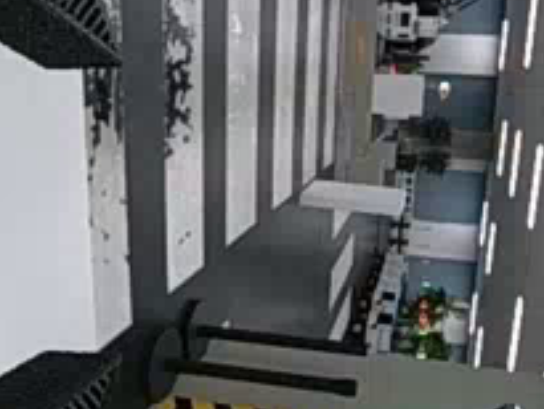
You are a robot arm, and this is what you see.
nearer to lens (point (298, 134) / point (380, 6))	point (298, 134)
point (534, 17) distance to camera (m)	9.34
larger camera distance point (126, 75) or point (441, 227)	point (441, 227)
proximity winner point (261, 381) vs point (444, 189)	point (261, 381)
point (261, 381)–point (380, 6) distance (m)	7.35
